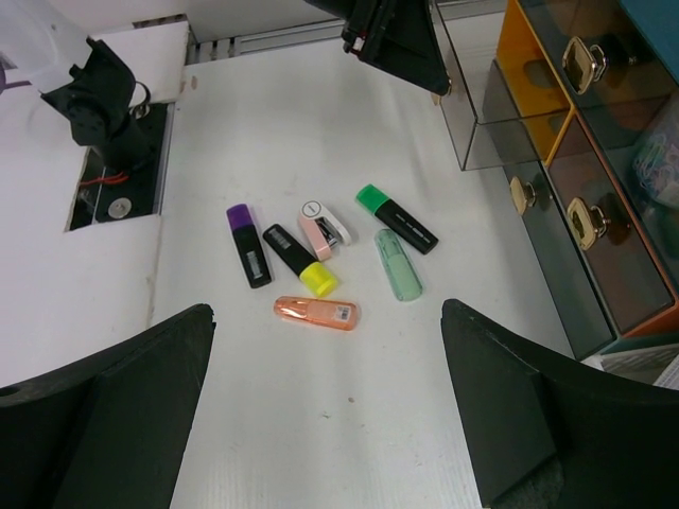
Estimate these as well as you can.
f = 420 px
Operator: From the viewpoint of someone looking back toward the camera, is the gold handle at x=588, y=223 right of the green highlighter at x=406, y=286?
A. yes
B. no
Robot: B
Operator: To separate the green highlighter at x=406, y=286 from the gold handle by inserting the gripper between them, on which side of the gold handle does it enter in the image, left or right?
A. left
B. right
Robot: A
